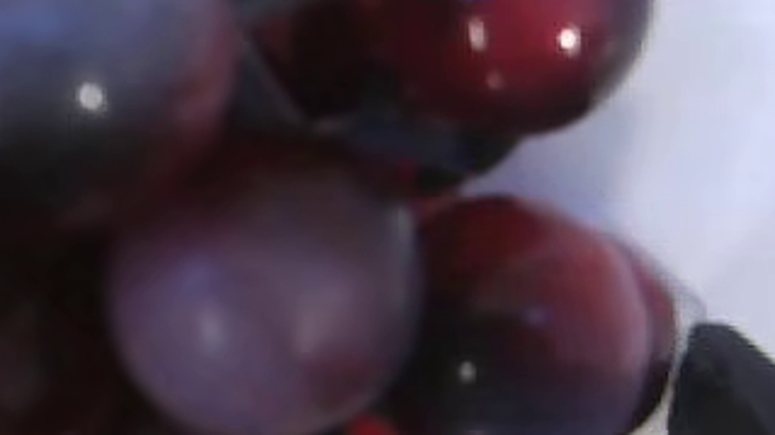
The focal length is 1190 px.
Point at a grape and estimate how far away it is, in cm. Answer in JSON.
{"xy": [261, 292], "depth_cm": 6.0}
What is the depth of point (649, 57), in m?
0.10
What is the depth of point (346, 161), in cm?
6.6
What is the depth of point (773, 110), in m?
0.11
